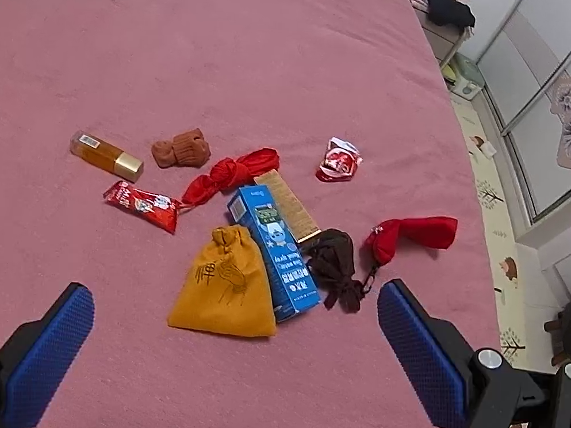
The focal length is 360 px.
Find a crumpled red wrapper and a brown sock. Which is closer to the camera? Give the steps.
Crumpled red wrapper: at (339, 162), depth ~ 56.2 cm
Brown sock: at (183, 148), depth ~ 50.9 cm
Comparison: 50.9 < 56.2
Closer to the camera: brown sock
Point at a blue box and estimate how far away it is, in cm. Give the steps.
Position in the image: (276, 254)
Edges: (243, 187), (301, 313)
Apparent size = sqrt((301 - 243)**2 + (313 - 187)**2) = 139 px
Actual size ~ 17.4 cm
Distance from the camera = focal length * actual size / apparent size = 360 * 17.4 / 139 = 45.1 cm
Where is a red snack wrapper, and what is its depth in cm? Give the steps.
Position in the image: (142, 205)
Edges: (111, 187), (177, 219)
Apparent size = sqrt((177 - 111)**2 + (219 - 187)**2) = 73 px
Actual size ~ 10.1 cm
Distance from the camera = focal length * actual size / apparent size = 360 * 10.1 / 73 = 49.8 cm
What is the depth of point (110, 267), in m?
0.422
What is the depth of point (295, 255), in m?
0.432
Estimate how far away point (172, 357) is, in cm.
37.9
